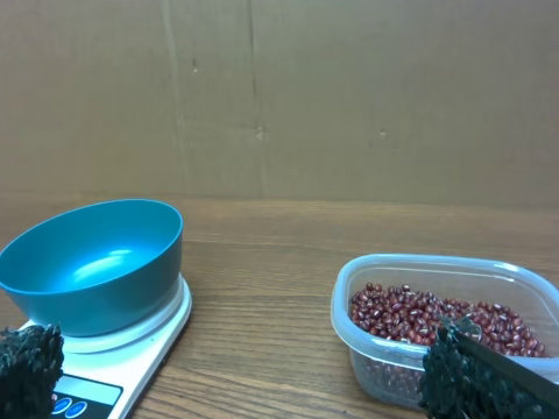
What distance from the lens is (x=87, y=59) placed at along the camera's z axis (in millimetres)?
628

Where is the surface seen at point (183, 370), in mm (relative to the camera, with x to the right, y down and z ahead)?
(-85, 142, 326)

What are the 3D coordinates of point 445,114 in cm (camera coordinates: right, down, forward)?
(23.3, -13.5, 55.3)

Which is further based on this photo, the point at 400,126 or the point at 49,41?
the point at 49,41

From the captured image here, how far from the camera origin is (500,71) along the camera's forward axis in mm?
519

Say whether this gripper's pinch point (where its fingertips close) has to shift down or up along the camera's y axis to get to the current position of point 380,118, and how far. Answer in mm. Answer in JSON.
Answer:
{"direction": "up", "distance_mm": 170}

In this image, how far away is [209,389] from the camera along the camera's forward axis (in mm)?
308

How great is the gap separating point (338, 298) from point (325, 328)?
8.5 cm

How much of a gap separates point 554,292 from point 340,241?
0.851ft

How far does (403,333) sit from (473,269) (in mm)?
85

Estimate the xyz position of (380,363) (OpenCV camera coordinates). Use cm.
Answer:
(6.7, 10.3, 25.9)

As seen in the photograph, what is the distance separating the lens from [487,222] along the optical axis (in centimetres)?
55.0

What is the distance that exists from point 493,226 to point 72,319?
0.527 meters

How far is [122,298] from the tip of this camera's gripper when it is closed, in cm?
23.0

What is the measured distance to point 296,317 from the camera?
38.5 centimetres

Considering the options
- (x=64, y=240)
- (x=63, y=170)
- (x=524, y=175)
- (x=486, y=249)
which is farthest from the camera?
(x=63, y=170)

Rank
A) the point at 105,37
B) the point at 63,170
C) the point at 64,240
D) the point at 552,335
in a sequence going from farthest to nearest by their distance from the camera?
the point at 63,170 → the point at 105,37 → the point at 64,240 → the point at 552,335

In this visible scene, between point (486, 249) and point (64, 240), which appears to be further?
point (486, 249)

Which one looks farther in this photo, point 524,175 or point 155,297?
point 524,175

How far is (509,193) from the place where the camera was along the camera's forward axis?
580mm

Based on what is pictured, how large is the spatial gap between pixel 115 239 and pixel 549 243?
0.524 metres

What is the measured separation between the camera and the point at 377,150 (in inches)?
23.33

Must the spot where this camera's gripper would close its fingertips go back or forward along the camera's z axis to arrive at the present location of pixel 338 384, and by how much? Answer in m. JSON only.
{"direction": "forward", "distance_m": 0.215}

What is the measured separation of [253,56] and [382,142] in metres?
0.236

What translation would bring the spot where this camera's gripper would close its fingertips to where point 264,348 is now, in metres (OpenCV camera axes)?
(-0.006, 0.093, 0.252)

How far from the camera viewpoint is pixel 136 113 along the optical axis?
25.64 inches

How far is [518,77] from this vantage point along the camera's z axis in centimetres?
51.7
